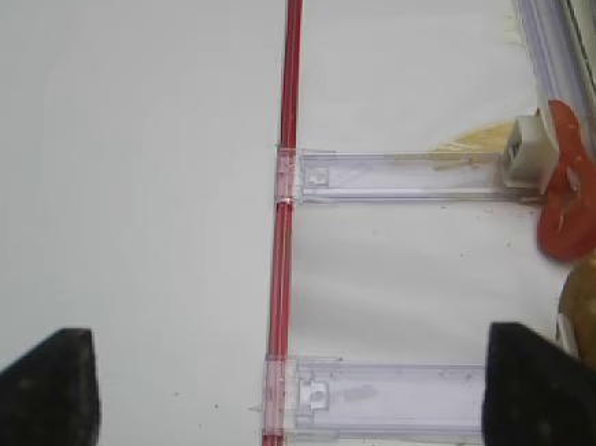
Prompt: Need depth of the tomato slices located at <573, 194> from the camera.
A. 3 inches
B. 31 inches
C. 7 inches
D. 15 inches
Response: D. 15 inches

Prompt: How far back from the lens is the point at <103, 344>?
A. 14 inches
B. 21 inches
Response: A. 14 inches

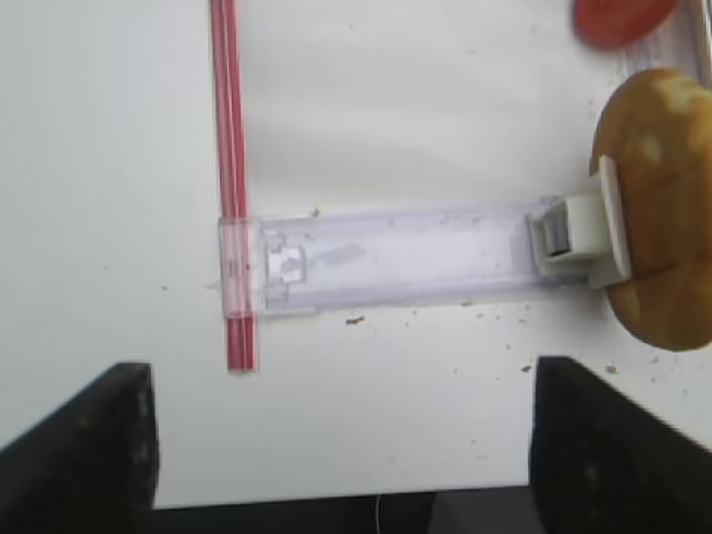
Prompt: Need depth of the point at <510, 338> from the camera.
A. 18 inches
B. 11 inches
Response: B. 11 inches

Prompt: How far back from the lens is the point at <561, 474>?
A. 4 inches
B. 2 inches
Response: A. 4 inches

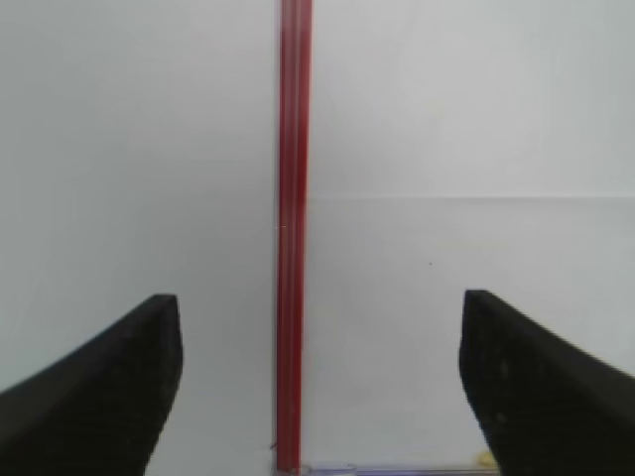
Prompt: Need depth of the red strip located at <291, 238> from the camera.
A. 4 inches
B. 1 inch
C. 8 inches
D. 2 inches
Response: C. 8 inches

Prompt: How far back from the lens is the point at <240, 385>?
A. 49 inches
B. 8 inches
C. 27 inches
D. 15 inches
Response: B. 8 inches

